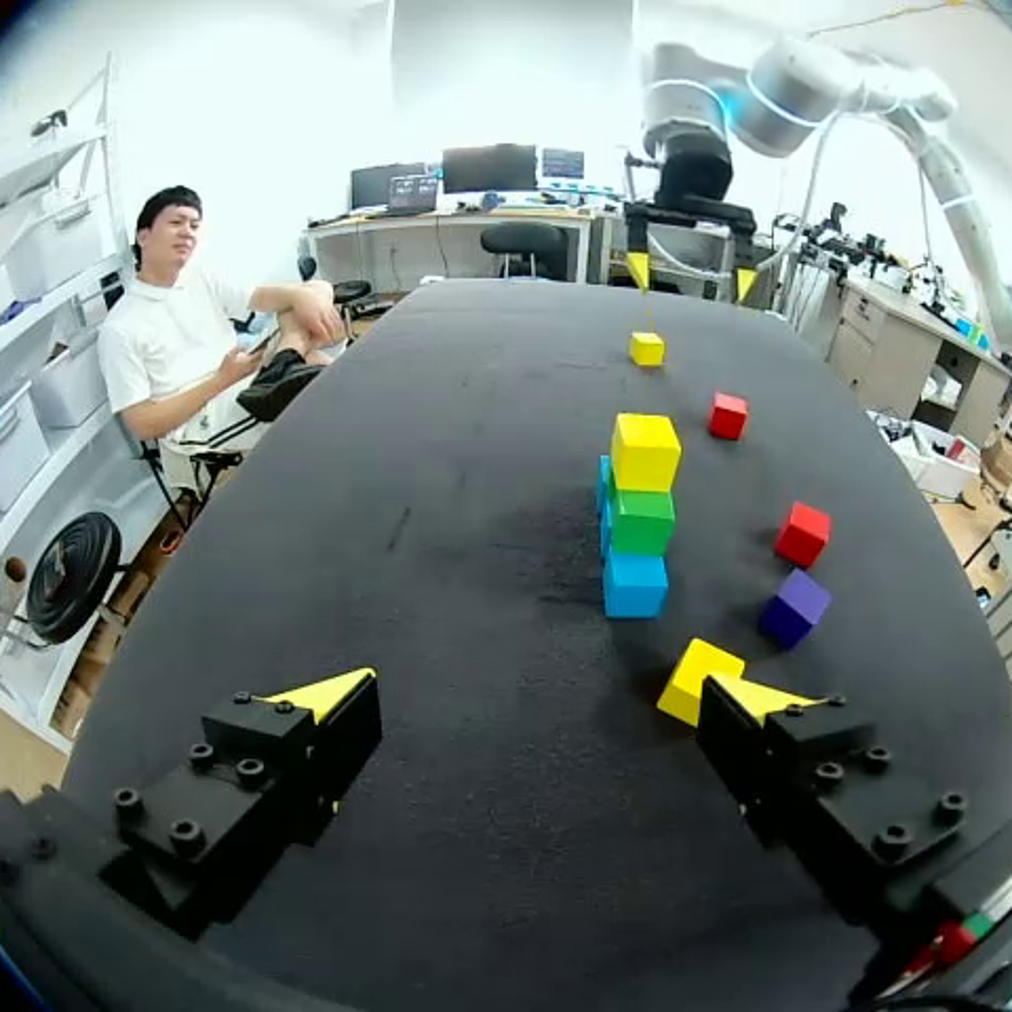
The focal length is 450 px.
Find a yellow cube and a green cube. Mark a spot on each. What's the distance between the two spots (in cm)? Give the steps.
Yellow cube: pixel (646, 448), depth ≈ 21.7 cm
Green cube: pixel (639, 515), depth ≈ 22.3 cm
Difference across the image ≈ 3.4 cm
Depth difference = 22.3 - 21.7 = 0.6 cm
Distance = √(difference across the image² + depth difference²) = √(3.4² + 0.6²) = 3.5 cm
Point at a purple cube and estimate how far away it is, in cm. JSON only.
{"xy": [800, 606], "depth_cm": 21.8}
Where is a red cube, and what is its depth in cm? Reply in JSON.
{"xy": [804, 536], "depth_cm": 26.4}
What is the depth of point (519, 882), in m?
0.14
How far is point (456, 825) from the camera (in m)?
0.16
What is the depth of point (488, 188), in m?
2.31
